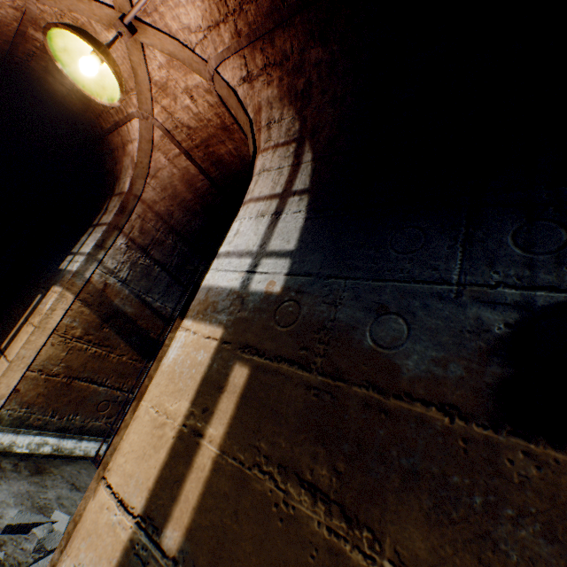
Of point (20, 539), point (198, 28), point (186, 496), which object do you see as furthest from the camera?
point (198, 28)

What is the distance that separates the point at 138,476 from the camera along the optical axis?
1047 millimetres

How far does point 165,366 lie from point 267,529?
79 centimetres

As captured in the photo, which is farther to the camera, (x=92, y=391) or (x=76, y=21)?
(x=92, y=391)

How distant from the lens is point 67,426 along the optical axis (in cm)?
260

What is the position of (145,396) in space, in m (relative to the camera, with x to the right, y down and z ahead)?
(-0.62, 0.50, 1.27)

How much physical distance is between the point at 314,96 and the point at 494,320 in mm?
1452

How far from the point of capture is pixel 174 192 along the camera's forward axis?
311 cm

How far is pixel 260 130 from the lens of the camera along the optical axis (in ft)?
5.90

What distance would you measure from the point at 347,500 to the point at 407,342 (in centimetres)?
42

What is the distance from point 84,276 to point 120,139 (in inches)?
58.2

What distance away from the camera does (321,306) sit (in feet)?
3.27

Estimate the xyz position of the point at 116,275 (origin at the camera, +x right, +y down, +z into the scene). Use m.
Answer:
(-1.67, -0.08, 2.84)

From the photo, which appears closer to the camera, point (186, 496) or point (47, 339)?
point (186, 496)

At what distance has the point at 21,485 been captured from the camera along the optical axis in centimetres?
195

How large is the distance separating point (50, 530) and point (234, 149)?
9.95 ft

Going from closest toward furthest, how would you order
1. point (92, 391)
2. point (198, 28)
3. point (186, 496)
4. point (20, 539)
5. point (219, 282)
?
point (186, 496)
point (219, 282)
point (20, 539)
point (198, 28)
point (92, 391)

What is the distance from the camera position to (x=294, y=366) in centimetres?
93

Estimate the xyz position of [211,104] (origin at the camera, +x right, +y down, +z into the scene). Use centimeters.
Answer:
(-60, -148, 235)

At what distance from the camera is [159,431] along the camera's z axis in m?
1.10

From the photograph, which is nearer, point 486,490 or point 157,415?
point 486,490

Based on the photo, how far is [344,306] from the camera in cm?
95

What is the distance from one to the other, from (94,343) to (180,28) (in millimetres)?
2674
